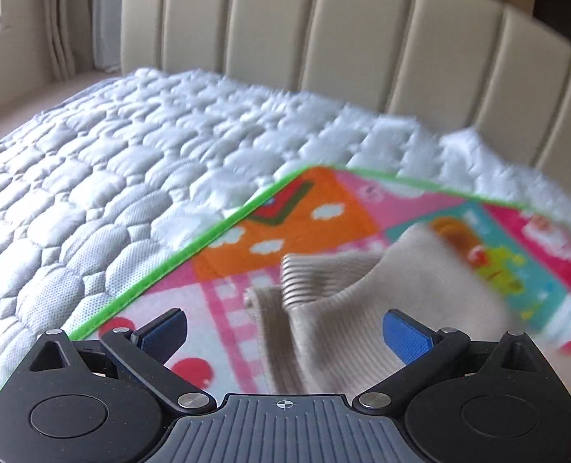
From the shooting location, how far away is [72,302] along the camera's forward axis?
0.212m

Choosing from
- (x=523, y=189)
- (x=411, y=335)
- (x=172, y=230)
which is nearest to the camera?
(x=411, y=335)

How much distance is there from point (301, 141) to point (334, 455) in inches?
17.15

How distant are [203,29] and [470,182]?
644mm

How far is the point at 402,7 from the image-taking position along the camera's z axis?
0.439 m

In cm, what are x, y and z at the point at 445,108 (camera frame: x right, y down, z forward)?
(32.3, -25.0, 52.6)

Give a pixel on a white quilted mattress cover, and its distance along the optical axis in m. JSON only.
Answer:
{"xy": [98, 179], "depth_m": 0.327}

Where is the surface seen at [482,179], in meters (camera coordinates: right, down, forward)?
(0.339, -0.090, 0.447)

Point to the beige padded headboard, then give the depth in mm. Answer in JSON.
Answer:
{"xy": [345, 48], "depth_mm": 528}

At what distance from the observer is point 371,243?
300mm

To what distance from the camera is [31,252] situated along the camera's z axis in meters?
0.236

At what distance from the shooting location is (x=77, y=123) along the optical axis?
1.422ft

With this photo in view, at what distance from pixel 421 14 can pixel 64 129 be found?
687mm

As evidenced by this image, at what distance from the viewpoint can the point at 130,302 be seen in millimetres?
218

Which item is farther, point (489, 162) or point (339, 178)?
point (489, 162)

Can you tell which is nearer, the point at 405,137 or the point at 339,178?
the point at 339,178

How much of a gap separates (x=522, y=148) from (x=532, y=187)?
0.316ft

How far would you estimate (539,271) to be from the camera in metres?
0.289

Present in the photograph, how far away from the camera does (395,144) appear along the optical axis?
47.8 centimetres

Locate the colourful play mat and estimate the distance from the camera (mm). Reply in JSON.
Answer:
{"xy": [324, 212], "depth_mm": 321}
